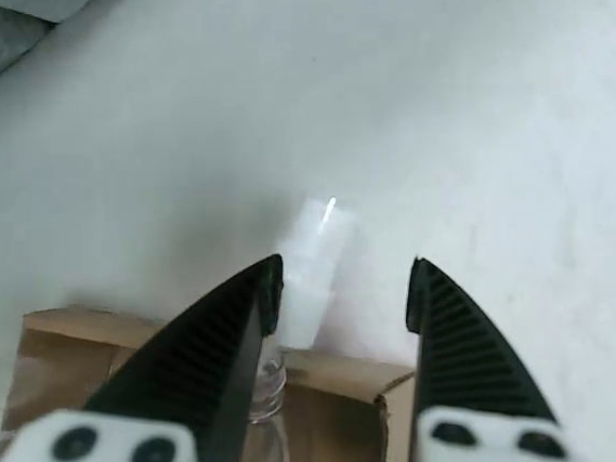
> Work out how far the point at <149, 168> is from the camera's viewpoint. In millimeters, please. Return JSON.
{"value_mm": 267}
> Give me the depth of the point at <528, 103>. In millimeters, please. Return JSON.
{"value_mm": 191}
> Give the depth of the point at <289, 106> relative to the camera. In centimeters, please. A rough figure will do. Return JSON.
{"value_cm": 24}
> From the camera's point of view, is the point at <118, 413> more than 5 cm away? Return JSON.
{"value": true}
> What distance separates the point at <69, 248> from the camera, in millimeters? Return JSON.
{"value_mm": 280}
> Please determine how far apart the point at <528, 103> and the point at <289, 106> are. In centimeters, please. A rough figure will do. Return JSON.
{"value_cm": 11}
